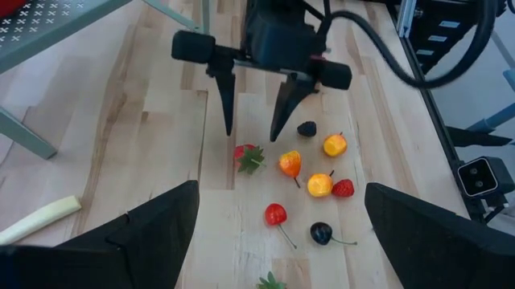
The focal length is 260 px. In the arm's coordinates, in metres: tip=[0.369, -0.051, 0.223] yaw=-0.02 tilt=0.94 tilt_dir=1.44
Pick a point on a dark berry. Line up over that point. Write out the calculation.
Dark berry: at (306, 129)
Going straight down, the gripper lands at: (243, 270)
Error right in the picture ≈ 0.081 m
Error up in the picture ≈ 0.176 m
Picture right, in the arm's axes = (cos(yaw), sin(yaw)) = (cos(-0.02), sin(-0.02)) = (1.000, -0.020)
Picture up, in the arm's axes = (-sin(yaw), cos(yaw)) = (0.020, 1.000)
Move = error right * picture right + error up * picture up = 0.081 * (1.000, -0.020) + 0.176 * (0.020, 1.000) = (0.085, 0.174) m
New position = tip + move = (0.369, -0.051) + (0.085, 0.174) = (0.454, 0.123) m
Length of the move = sqrt(0.085^2 + 0.174^2) = 0.194 m
Lined up to begin with (within 0.02 m)? 0.194 >= 0.02, so no
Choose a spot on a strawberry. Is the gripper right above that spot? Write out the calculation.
Strawberry: at (344, 187)
Going straight down, the gripper lands at: (243, 270)
Error right in the picture ≈ 0.121 m
Error up in the picture ≈ 0.093 m
Picture right, in the arm's axes = (cos(yaw), sin(yaw)) = (cos(-0.02), sin(-0.02)) = (1.000, -0.020)
Picture up, in the arm's axes = (-sin(yaw), cos(yaw)) = (0.020, 1.000)
Move = error right * picture right + error up * picture up = 0.121 * (1.000, -0.020) + 0.093 * (0.020, 1.000) = (0.123, 0.091) m
New position = tip + move = (0.369, -0.051) + (0.123, 0.091) = (0.492, 0.040) m
Length of the move = sqrt(0.123^2 + 0.091^2) = 0.153 m
Lined up (within 0.02 m)? 0.153 >= 0.02, so no
